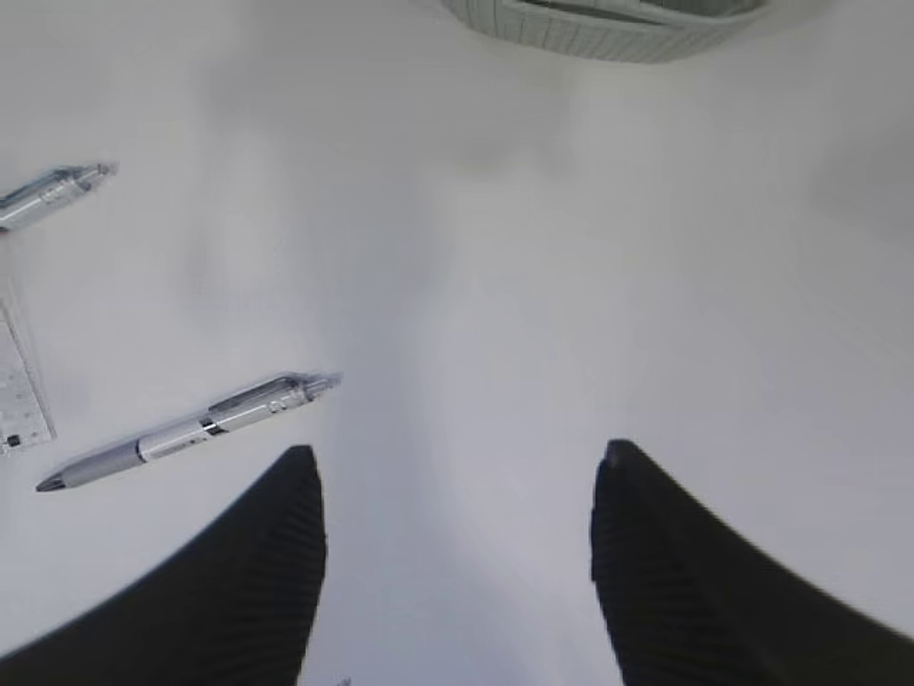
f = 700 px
Operator: Which vertical edge of the picture, right or left, is furthest from the blue-grey pen at (290, 392)?
Options: left | right
Robot: right
Operator: Looking from the camera, on which side of the ruler at (23, 418) would you find the blue-grey pen at (290, 392), right or left?
Options: right | left
Robot: right
Operator: To centre the ruler at (23, 418) in the next shot, should the wrist yaw left or right?
Options: left | right
Robot: left
